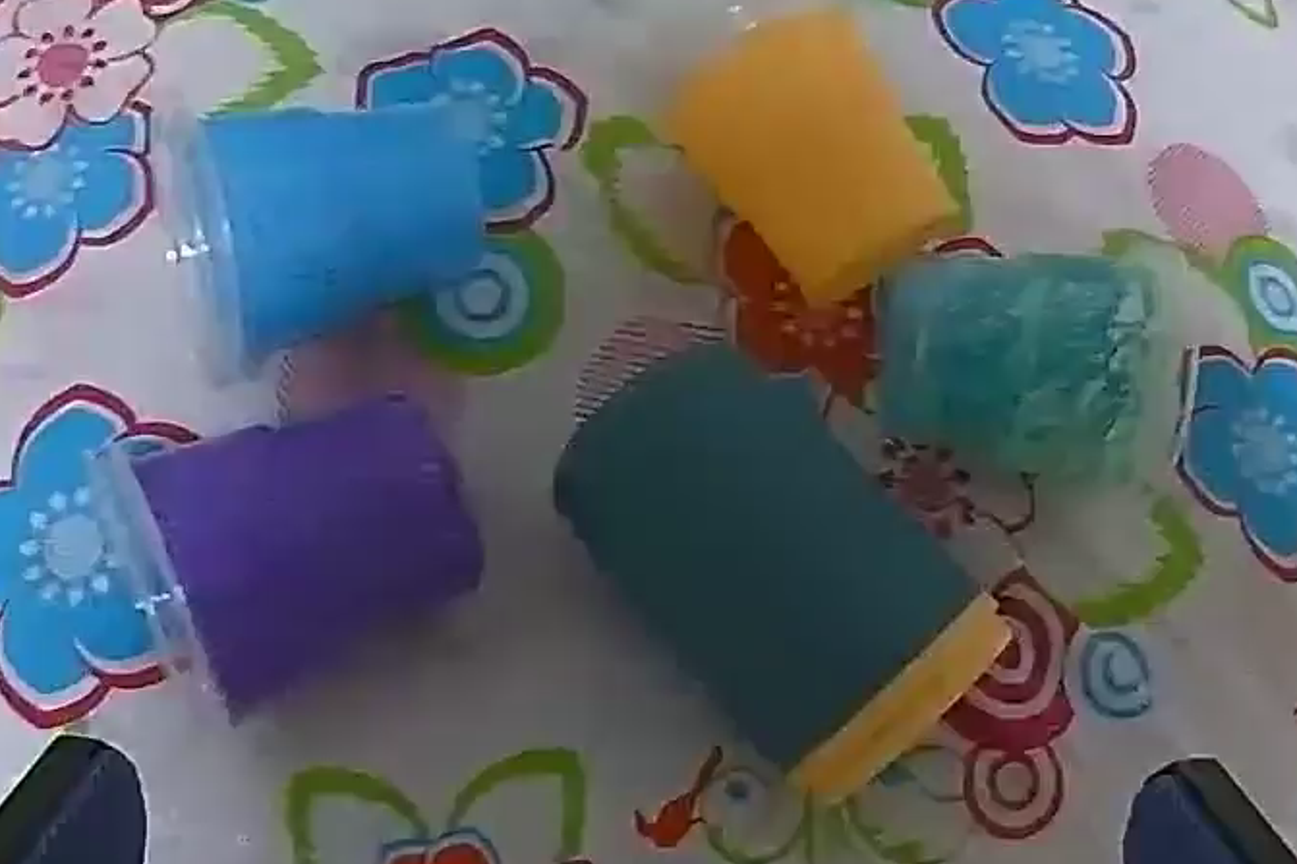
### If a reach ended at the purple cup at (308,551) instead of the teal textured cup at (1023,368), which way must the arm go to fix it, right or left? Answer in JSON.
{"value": "right"}

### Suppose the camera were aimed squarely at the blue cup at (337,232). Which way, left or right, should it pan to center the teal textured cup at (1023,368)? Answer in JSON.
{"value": "right"}

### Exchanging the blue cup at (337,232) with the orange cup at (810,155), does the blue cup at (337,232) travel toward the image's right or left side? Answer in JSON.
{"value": "right"}

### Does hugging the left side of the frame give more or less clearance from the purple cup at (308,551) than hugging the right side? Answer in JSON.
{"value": "less"}

